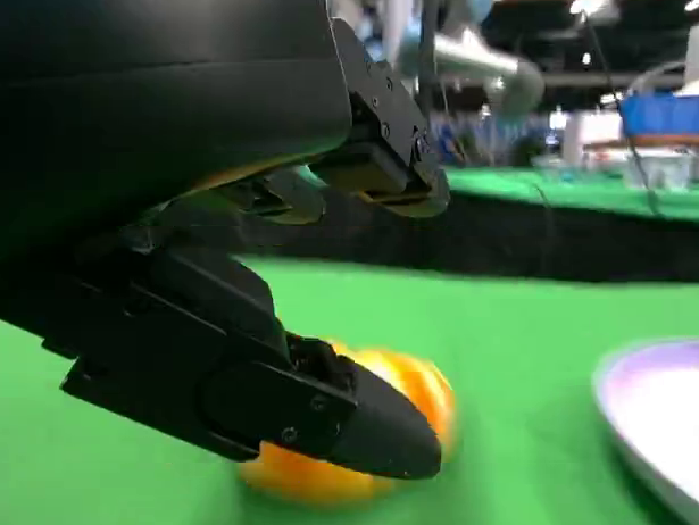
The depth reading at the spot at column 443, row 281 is 0.503 m.
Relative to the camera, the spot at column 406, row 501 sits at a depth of 0.176 m.
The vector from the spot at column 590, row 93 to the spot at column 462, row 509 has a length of 4.427 m.
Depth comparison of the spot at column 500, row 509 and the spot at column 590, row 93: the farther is the spot at column 590, row 93.
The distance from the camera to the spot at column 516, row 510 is 0.169 m.
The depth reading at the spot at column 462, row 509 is 0.170 m.
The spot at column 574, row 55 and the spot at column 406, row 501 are 4.446 m apart.
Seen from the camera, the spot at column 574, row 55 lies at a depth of 3.737 m.
